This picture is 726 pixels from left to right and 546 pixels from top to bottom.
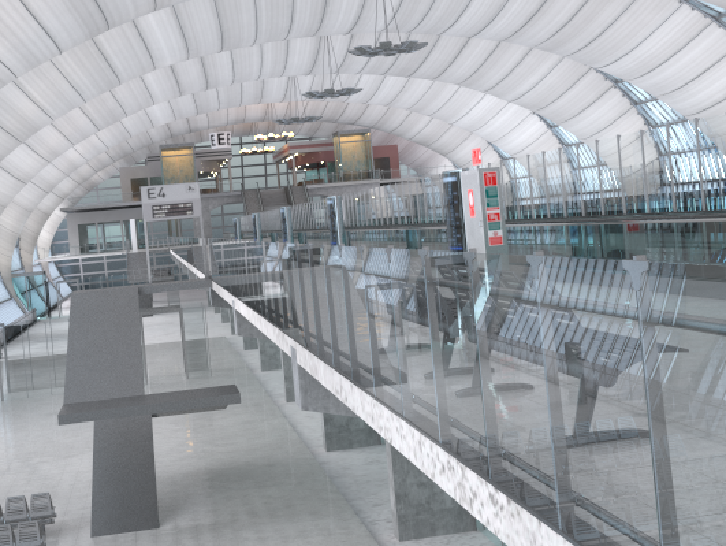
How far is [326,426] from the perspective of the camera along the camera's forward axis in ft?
110

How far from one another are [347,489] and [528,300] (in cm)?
2462

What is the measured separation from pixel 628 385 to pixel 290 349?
10185 mm

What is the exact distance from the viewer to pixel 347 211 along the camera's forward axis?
4747 centimetres

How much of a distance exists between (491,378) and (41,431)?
126 ft

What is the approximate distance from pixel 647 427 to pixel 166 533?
2336 cm

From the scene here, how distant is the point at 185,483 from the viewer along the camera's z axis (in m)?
30.8

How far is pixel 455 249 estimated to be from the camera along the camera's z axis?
1991 cm

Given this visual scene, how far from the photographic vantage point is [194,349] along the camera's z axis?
52346 mm

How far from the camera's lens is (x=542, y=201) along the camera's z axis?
78.7ft

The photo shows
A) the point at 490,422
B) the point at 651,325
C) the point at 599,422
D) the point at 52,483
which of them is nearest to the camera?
the point at 651,325

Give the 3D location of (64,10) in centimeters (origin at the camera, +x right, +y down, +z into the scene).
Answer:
(-1105, -973, 4467)

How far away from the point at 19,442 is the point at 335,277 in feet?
106

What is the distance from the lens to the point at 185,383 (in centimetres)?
5089

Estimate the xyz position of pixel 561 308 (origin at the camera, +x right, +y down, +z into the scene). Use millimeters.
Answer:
(713, 127, 4358)

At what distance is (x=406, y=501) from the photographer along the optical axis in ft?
78.2

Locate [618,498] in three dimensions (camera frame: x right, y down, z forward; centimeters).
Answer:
(84, 73, 400)

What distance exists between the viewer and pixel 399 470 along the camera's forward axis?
23811 mm

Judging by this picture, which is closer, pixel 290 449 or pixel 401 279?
pixel 401 279

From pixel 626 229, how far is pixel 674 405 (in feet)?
41.8

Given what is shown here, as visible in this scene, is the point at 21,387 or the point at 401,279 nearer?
the point at 401,279

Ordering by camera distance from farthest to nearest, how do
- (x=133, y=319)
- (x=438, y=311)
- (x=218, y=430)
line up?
(x=218, y=430) → (x=133, y=319) → (x=438, y=311)

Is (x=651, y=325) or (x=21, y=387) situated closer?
(x=651, y=325)
